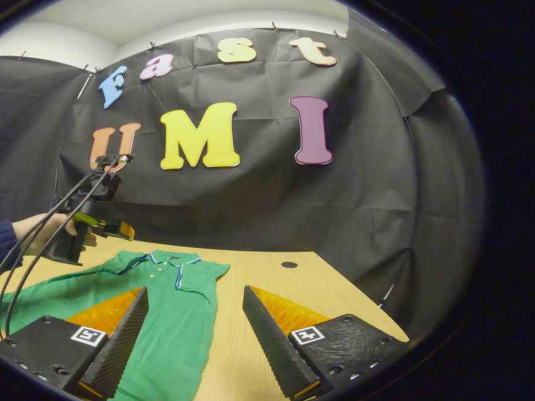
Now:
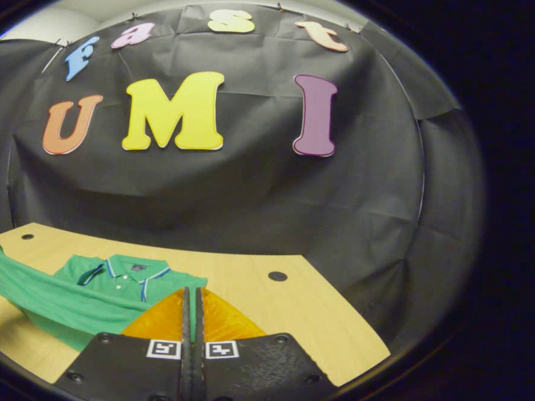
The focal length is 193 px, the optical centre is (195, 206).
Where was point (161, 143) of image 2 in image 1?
[192, 163]
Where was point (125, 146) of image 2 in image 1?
[163, 166]
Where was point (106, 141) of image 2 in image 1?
[146, 162]
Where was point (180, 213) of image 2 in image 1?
[209, 218]
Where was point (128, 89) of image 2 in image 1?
[162, 119]
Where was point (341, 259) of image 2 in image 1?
[349, 252]
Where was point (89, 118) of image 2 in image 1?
[130, 143]
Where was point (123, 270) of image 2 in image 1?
[163, 259]
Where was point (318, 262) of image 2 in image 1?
[329, 256]
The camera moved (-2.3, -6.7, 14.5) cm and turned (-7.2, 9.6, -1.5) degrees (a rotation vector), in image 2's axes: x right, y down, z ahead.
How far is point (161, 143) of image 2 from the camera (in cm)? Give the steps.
Same point in image 1: (192, 163)
Lens distortion: too large to triangulate
Estimated depth ≈ 56.9 cm
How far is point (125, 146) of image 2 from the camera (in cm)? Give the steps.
Same point in image 1: (163, 166)
Lens distortion: too large to triangulate
Estimated depth ≈ 59.0 cm
